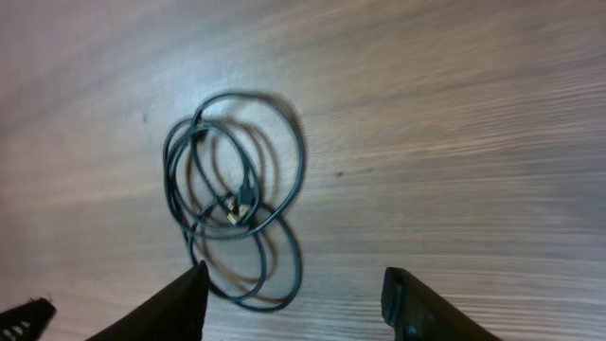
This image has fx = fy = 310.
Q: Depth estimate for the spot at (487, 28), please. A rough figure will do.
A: 224 millimetres
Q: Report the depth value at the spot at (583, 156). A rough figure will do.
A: 214 millimetres
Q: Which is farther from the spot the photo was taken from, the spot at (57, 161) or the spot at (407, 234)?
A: the spot at (57, 161)
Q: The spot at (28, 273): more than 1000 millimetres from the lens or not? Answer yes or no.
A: no
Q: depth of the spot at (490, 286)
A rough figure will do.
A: 248 millimetres
